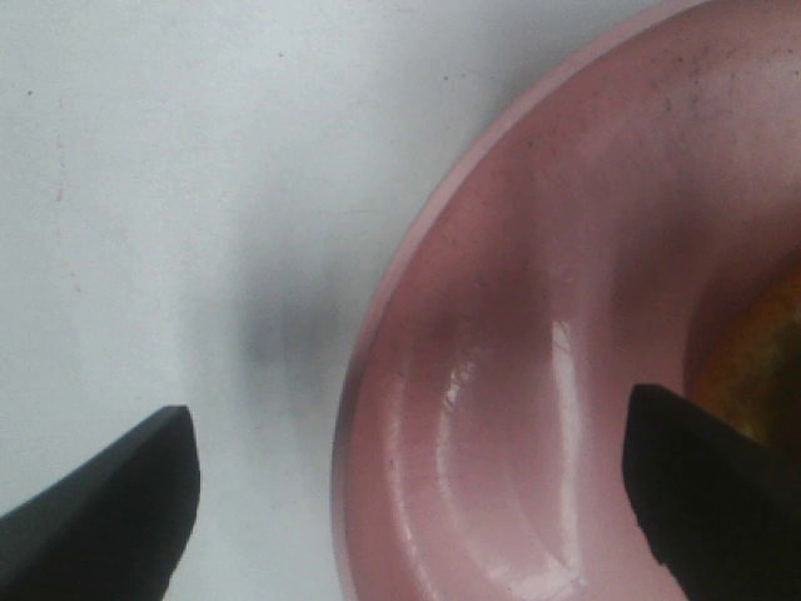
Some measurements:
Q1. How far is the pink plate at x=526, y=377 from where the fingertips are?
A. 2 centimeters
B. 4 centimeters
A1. B

